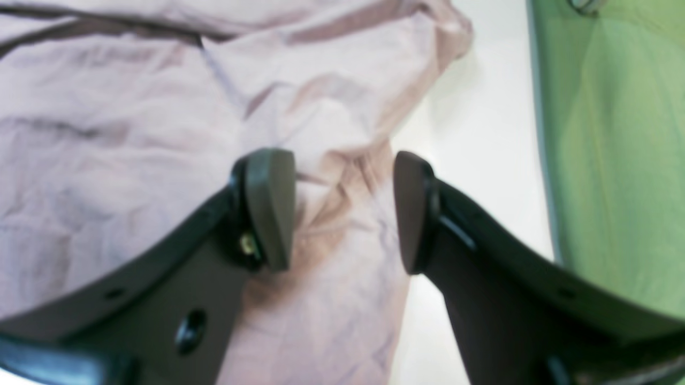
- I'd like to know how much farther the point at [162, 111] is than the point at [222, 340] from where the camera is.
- The point at [162, 111] sits deeper in the scene than the point at [222, 340], by 5.3 in.
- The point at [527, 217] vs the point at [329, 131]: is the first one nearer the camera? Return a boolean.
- False
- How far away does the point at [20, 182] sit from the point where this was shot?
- The range from the camera to the point at [20, 182] is 7.5 in.
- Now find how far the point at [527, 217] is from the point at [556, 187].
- In the real scene, the point at [556, 187] and the point at [527, 217] are separated by 1.5 in, point to point.
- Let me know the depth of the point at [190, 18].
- Looking through the camera, the point at [190, 18] is about 8.8 in away.
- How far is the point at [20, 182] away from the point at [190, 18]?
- The segment joining the point at [20, 182] and the point at [190, 18] has a length of 6.4 in.
